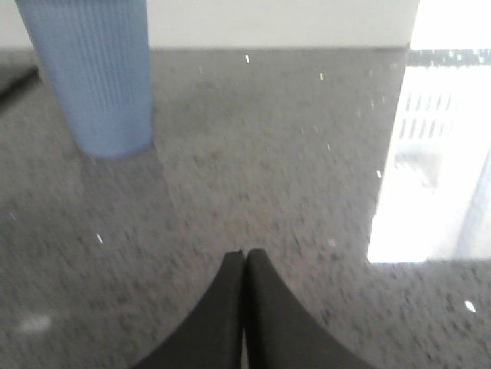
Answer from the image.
the pale ribbed cup near (90, 42) left/right of gripper: left
forward TCP travel left to the pale ribbed cup near (90, 42): 144 millimetres
